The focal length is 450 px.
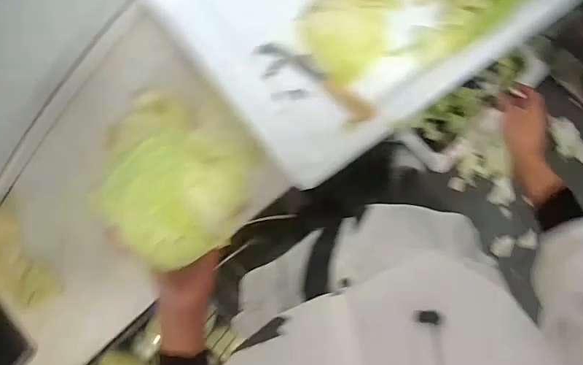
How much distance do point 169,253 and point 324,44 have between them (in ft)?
1.415

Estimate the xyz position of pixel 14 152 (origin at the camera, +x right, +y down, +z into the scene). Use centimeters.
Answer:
(-57.6, -8.3, 80.8)

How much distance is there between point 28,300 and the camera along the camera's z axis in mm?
907

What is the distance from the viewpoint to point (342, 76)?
0.669 meters

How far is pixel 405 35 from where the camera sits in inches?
25.27

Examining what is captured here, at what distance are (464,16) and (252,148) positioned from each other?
394mm

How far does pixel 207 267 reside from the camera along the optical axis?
0.451m

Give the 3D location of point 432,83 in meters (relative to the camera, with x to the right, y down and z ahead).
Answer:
(0.209, -0.153, 0.641)

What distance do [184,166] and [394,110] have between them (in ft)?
1.285

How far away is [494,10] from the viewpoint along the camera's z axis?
0.607 meters

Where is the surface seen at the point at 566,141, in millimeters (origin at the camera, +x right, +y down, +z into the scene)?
(906, -169, 1287)

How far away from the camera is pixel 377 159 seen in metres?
2.120

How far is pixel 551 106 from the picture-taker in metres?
1.401

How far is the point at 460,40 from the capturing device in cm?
62.6

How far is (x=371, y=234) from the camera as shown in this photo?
1.761ft
